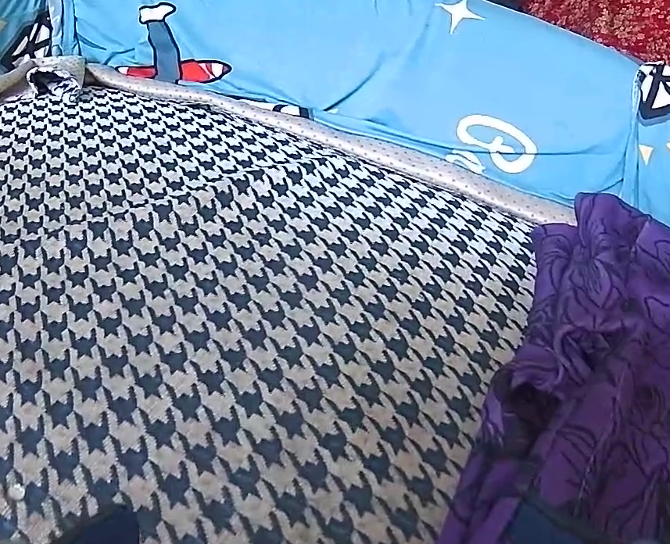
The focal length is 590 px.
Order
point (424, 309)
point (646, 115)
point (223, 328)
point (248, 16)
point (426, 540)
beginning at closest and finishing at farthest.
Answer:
point (426, 540)
point (223, 328)
point (424, 309)
point (646, 115)
point (248, 16)

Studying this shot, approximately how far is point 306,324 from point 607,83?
0.373m

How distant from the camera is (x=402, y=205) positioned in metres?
0.488

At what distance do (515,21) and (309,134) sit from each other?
23.2 cm

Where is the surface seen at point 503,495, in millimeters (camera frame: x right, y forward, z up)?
(81, 254, -104)

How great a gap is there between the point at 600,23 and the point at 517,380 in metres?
1.211

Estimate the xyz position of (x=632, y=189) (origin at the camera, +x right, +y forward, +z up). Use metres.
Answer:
(0.277, 0.496, 0.087)

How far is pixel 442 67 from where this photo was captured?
1.771 ft

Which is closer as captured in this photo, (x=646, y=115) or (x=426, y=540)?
(x=426, y=540)

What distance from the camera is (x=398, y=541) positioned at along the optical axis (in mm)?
241

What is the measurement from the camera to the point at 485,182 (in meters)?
0.530

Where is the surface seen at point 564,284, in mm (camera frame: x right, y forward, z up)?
(155, 374, -5)

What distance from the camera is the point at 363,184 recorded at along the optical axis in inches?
19.99

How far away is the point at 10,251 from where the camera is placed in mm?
351

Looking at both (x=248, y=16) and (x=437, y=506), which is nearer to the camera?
(x=437, y=506)

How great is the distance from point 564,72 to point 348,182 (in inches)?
9.22

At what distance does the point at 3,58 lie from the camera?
0.601m

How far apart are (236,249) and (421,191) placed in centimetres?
19.7

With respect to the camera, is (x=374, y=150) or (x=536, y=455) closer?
(x=536, y=455)

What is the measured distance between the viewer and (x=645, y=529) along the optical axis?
0.248m

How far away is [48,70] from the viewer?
1.820 feet

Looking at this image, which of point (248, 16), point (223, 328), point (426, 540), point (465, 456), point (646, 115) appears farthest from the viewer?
point (248, 16)

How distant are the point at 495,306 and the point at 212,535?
25.3 cm
